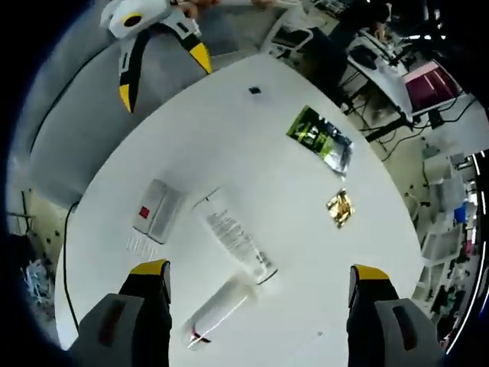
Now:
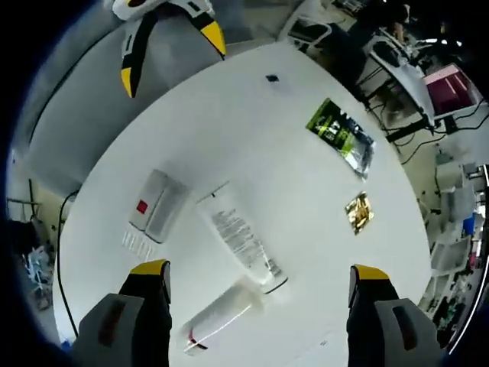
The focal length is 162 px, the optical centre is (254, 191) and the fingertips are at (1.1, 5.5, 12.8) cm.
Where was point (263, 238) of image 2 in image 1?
[252, 234]
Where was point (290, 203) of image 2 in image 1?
[275, 203]
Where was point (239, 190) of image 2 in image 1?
[230, 194]
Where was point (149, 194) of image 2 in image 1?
[150, 201]
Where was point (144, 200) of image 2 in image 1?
[145, 206]
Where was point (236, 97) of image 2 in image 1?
[222, 110]
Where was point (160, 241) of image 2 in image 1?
[163, 242]
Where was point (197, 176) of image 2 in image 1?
[191, 182]
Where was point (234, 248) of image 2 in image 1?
[228, 245]
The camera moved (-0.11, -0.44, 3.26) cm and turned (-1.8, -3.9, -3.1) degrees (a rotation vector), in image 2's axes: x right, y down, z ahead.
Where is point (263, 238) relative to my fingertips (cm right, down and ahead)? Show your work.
In image 1: (252, 234)
Lens distortion: small
Without the rotation = (252, 234) rotated by (1.8, 3.9, 3.1) degrees = (261, 229)
Parallax in y = 229 - 238 = -9 px, too small to triangulate
Estimated depth ~ 22.3 cm
Right of the camera ~ 1.2 cm
Down from the camera ~ 6.7 cm
From the fingertips = (right, down, depth) - fingertips = (1.2, 6.7, 22.3) - (1.1, 5.5, 12.8) = (0.1, 1.2, 9.5) cm
Would closing now pinch that exact spot? no
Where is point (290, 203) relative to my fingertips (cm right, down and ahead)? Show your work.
In image 1: (275, 203)
Lens distortion: small
Without the rotation = (275, 203) rotated by (1.8, 3.9, 3.1) degrees = (286, 199)
Parallax in x = 286 - 290 = -4 px, too small to triangulate
Estimated depth ~ 23.5 cm
Right of the camera ~ 5.3 cm
Down from the camera ~ 1.9 cm
From the fingertips = (right, down, depth) - fingertips = (5.3, 1.9, 23.5) - (1.1, 5.5, 12.8) = (4.2, -3.6, 10.7) cm
Would closing now pinch that exact spot? no
